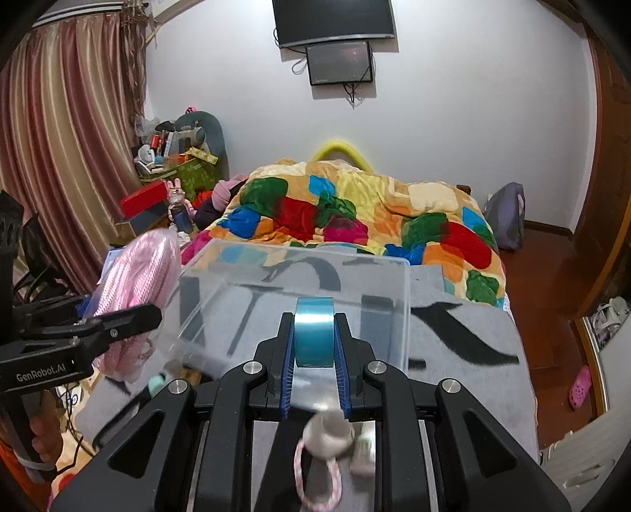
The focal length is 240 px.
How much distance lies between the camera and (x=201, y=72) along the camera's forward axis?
1.295 m

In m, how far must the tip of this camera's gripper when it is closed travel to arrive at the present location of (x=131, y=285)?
0.141

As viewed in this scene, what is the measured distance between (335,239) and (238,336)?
0.492 meters

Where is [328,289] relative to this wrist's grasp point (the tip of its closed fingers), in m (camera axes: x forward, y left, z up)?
(0.170, -0.022, 0.002)

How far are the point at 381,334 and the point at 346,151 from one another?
1.497 m

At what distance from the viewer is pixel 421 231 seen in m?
0.642

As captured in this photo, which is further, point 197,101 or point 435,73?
point 197,101

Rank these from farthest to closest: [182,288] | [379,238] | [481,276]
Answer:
[379,238]
[481,276]
[182,288]

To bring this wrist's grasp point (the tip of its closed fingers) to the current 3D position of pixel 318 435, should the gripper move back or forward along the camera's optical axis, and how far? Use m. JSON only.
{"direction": "forward", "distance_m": 0.019}

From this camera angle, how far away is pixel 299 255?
0.283 metres

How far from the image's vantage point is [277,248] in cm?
28.7

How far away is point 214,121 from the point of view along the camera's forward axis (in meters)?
1.495

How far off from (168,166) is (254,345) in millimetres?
1647

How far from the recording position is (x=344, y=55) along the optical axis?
104.6 cm

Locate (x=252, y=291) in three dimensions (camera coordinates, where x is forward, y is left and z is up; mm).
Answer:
(333, 79, -42)

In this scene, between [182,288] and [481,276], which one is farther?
[481,276]

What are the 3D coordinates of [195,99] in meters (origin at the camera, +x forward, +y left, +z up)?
(1.441, 0.895, 1.270)

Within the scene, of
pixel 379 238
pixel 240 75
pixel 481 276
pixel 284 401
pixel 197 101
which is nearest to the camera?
pixel 284 401

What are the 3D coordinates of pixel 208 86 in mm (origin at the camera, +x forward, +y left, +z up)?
(1369, 764, 1318)

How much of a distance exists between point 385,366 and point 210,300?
28.8 centimetres

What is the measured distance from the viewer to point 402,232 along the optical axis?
2.314 feet

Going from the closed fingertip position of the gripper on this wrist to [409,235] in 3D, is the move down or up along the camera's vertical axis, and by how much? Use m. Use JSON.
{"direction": "up", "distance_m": 0.114}

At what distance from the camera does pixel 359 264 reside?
0.869ft

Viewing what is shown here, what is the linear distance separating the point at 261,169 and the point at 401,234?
55.8 cm

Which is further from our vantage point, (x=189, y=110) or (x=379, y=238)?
(x=189, y=110)

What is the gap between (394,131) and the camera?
1353mm

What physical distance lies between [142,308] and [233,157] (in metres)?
1.877
